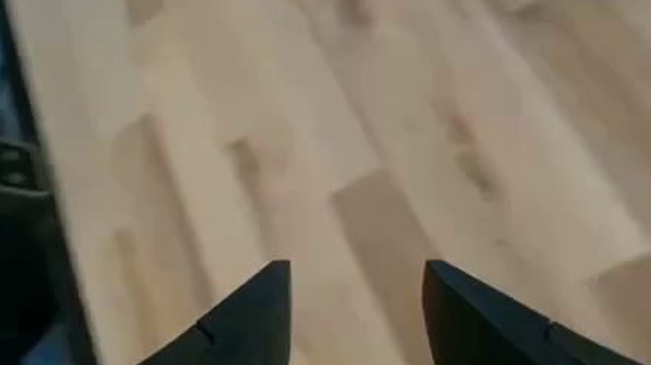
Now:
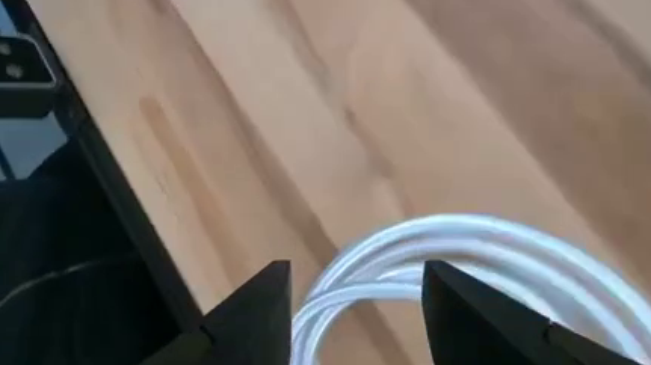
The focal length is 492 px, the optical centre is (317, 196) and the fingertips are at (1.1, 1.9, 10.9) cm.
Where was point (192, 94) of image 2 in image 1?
[165, 242]
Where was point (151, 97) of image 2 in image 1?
[127, 231]
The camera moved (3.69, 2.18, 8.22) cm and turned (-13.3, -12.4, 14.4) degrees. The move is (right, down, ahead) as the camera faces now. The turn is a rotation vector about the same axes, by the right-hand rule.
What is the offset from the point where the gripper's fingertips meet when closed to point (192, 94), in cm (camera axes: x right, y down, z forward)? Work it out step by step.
In image 1: (165, 242)
Lens distortion: small
Corrected for the turn = (165, 242) rotated by (13.3, 12.4, -14.4) degrees = (277, 150)
Disparity in x = 277 - 192 = 85 px
Pixels from centre = 277 - 317 = -40 px
Depth = (focal length · move right - pixels from centre · move ahead) / disparity = (492 · 3.69 - (-40) · 8.22) / 85 = (1815.48 - (-328.8)) / 85 = 2144.28 / 85 = 25.2 cm
Right of the camera = (x - centre x) · depth / focal length = (192 - 317) · 25.2 / 492 = -6.4 cm
Down from the camera = (y - centre y) · depth / focal length = (94 - 196) · 25.2 / 492 = -5.2 cm
Offset = (right, down, depth) - fingertips = (-6.4, -5.2, 25.2) - (1.1, 1.9, 10.9) = (-7.5, -7.1, 14.3) cm
Between the fingers? no
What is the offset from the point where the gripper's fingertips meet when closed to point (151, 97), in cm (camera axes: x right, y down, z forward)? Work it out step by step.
In image 1: (127, 231)
Lens distortion: small
Corrected for the turn = (127, 231) rotated by (13.3, 12.4, -14.4) degrees = (241, 149)
Disparity in x = 241 - 151 = 90 px
Pixels from centre = 241 - 317 = -76 px
Depth = (focal length · move right - pixels from centre · move ahead) / disparity = (492 · 3.69 - (-76) · 8.22) / 90 = (1815.48 - (-624.72)) / 90 = 2440.2 / 90 = 27.1 cm
Right of the camera = (x - centre x) · depth / focal length = (151 - 317) · 27.1 / 492 = -9.1 cm
Down from the camera = (y - centre y) · depth / focal length = (97 - 196) · 27.1 / 492 = -5.5 cm
Offset = (right, down, depth) - fingertips = (-9.1, -5.5, 27.1) - (1.1, 1.9, 10.9) = (-10.2, -7.4, 16.2) cm
Between the fingers? no
